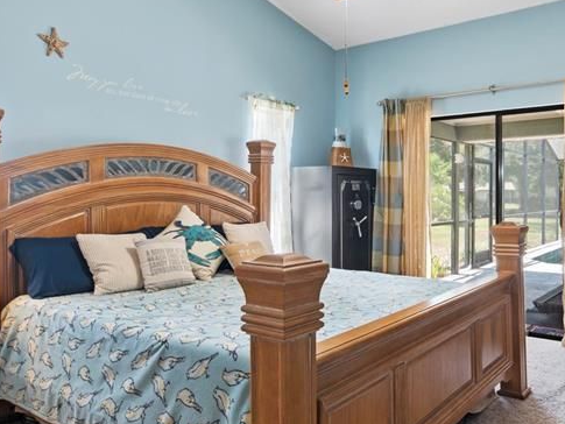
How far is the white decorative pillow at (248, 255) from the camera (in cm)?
352.9
